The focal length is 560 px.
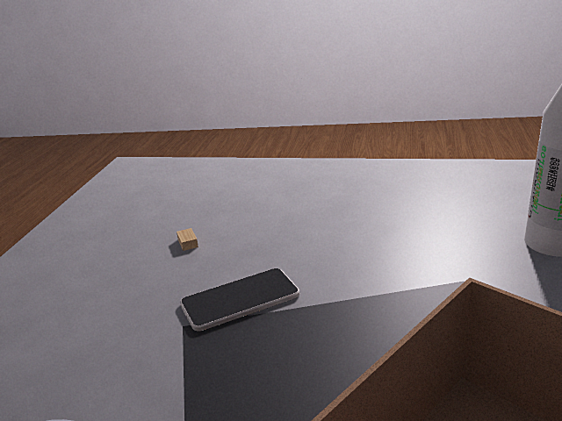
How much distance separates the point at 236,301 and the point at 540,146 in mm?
436

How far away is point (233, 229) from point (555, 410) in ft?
1.704

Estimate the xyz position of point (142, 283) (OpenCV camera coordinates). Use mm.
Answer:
(-188, 100, 761)

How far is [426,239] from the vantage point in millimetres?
814

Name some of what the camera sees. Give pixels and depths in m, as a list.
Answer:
- phone [238, 299]: 0.700 m
- block [187, 239]: 0.831 m

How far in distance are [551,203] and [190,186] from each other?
606 mm

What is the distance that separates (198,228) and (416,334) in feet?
1.652

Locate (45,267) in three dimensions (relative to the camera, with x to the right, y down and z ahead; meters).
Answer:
(-0.345, 0.083, 0.818)

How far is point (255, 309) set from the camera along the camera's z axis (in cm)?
68.3

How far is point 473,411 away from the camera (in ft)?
1.722

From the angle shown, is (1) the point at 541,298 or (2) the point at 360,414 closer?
(2) the point at 360,414

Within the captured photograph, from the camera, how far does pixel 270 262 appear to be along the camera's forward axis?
78.6 cm

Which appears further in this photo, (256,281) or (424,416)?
(256,281)

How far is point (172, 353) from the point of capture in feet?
2.069

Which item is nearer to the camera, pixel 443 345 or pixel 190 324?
pixel 443 345

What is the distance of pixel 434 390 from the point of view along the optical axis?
20.45 inches

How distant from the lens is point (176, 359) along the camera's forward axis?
0.622 metres

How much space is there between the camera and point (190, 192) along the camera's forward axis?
3.330 ft
